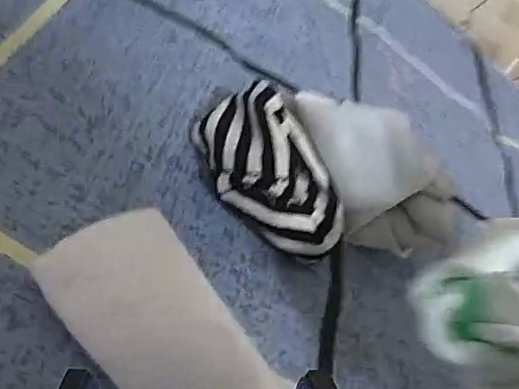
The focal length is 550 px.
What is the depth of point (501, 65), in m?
0.61
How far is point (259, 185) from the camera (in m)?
0.20
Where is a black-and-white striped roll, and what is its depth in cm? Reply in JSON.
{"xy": [267, 172], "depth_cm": 20.0}
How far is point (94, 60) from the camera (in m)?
0.22
